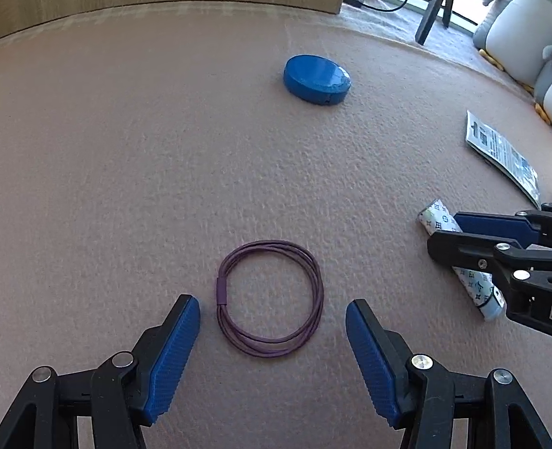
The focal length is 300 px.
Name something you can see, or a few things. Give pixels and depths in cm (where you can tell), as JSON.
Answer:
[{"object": "purple hair band", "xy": [270, 298]}, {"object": "blue case", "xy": [316, 79], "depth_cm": 19.1}]

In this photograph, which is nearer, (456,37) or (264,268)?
(264,268)

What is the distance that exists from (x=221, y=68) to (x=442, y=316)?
222 millimetres

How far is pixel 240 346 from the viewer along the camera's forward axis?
116 millimetres

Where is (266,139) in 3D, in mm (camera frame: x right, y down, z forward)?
(-5, -51, 173)

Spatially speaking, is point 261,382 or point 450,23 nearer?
point 261,382

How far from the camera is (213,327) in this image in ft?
0.396

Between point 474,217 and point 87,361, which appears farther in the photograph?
point 474,217

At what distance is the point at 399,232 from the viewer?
15.8 centimetres

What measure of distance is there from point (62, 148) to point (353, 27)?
1.036ft

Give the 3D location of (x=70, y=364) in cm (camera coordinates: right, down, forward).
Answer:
(-9.3, 6.3, 9.9)

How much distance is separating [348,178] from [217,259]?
3.50 inches

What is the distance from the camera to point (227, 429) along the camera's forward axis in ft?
0.332

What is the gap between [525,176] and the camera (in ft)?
0.681

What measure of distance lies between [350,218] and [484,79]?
353mm

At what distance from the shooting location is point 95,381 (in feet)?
0.201

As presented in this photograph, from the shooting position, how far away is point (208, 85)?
188 millimetres

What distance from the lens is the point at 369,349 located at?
0.287 feet
